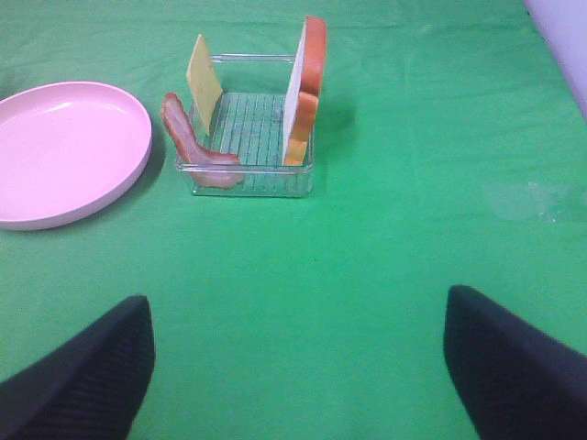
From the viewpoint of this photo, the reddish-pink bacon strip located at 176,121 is four hundred thirty-five millimetres away.
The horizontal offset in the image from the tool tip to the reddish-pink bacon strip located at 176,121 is one hundred four millimetres to the left.
